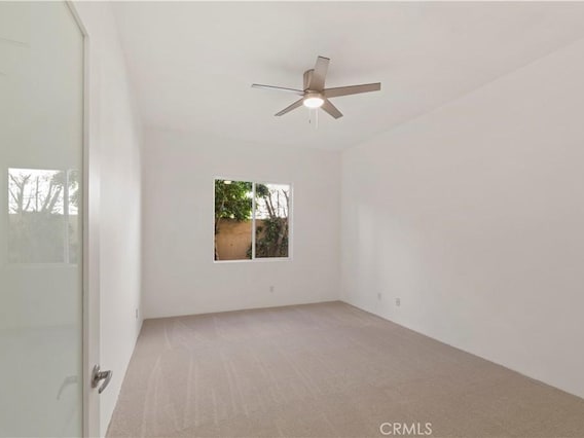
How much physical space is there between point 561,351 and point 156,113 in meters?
4.88

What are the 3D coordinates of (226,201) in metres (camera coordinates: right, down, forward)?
(-1.14, -0.31, 4.80)

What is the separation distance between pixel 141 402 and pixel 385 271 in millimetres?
3501

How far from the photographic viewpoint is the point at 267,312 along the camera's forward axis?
4.56 metres

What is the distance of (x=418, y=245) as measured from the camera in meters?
3.84

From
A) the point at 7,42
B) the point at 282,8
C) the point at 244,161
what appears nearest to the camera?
the point at 7,42

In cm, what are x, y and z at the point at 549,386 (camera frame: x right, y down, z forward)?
(222, 145, 254)

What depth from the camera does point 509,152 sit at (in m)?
2.88

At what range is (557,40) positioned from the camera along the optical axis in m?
2.40

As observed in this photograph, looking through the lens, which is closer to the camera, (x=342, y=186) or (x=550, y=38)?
(x=550, y=38)

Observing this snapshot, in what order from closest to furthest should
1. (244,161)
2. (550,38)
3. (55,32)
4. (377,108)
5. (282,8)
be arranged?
(55,32) → (282,8) → (550,38) → (377,108) → (244,161)

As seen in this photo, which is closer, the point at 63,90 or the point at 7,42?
the point at 7,42

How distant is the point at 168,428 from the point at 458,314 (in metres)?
3.13

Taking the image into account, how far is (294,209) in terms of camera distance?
5103mm

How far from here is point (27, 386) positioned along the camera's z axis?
578 mm

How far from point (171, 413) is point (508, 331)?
315cm

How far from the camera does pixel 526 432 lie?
1966 mm

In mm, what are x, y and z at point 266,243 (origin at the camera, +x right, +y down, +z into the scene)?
(-473, 443, 5099)

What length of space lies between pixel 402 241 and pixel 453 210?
2.87 feet

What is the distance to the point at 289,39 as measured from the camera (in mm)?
2217

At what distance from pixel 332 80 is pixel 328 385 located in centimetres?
289

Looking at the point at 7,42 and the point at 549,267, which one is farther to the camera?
the point at 549,267

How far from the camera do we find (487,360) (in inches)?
118
